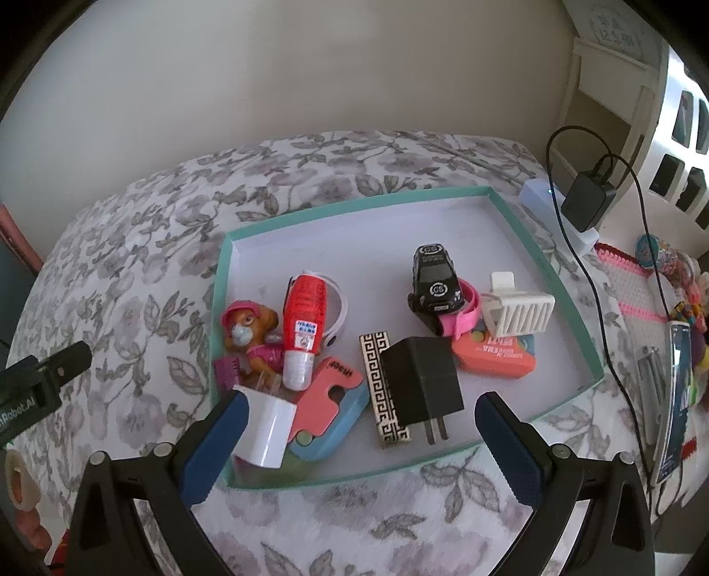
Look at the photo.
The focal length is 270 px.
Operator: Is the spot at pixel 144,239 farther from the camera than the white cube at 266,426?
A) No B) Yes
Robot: B
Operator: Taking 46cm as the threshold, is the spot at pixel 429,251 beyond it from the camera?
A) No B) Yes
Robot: A
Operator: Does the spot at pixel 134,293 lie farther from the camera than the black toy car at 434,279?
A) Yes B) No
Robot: A
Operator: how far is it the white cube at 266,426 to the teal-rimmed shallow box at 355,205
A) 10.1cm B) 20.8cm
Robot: B
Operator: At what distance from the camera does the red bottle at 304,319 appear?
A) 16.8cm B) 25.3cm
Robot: A
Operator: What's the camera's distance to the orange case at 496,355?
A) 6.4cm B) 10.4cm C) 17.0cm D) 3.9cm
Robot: C
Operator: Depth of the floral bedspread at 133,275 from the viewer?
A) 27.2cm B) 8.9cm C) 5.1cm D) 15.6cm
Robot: A
